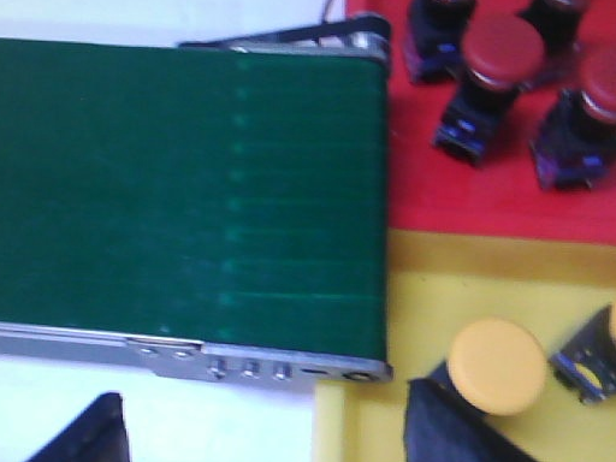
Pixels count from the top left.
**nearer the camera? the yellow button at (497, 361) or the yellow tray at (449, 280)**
yellow button

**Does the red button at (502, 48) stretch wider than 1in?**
yes

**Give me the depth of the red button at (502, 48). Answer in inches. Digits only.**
11

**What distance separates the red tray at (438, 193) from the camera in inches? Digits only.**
13

